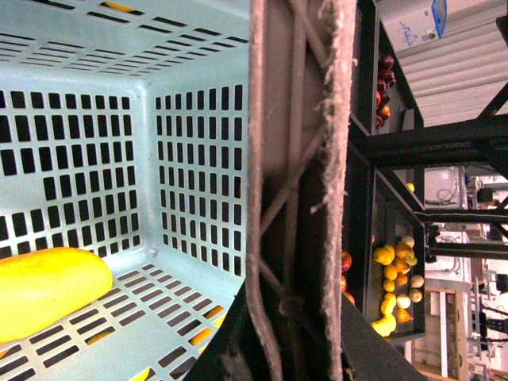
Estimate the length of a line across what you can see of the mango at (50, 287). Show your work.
True size ≈ 6.0 cm
Edges: (41, 250), (58, 319)
Size in pixels = √((58 − 41)² + (319 − 250)²) = 71 px
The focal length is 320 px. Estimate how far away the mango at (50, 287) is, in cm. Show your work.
Distance = focal length × true size ÷ size in pixels = 320 × 6.0 ÷ 71 = 27.0 cm
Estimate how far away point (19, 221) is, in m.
0.273
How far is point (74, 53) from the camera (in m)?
0.228
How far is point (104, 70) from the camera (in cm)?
28.1
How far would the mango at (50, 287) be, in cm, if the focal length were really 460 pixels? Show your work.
Distance = focal length × true size ÷ size in pixels = 460 × 6.0 ÷ 71 = 38.9 cm
